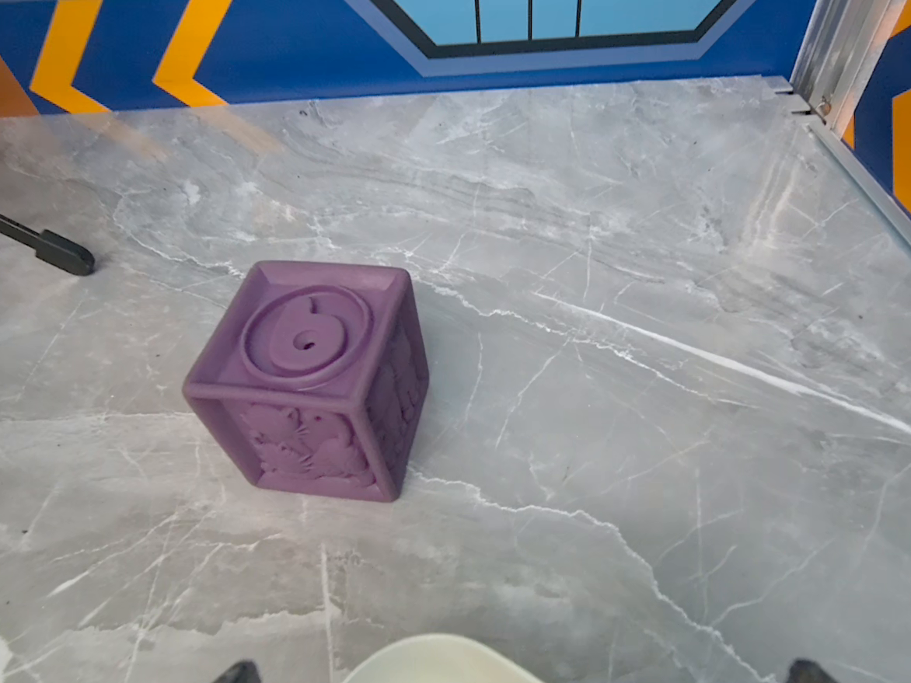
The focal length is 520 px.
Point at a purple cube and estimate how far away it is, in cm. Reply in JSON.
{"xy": [309, 380], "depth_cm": 15.4}
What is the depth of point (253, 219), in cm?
28.5
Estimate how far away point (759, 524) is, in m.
0.183
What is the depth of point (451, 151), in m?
0.324
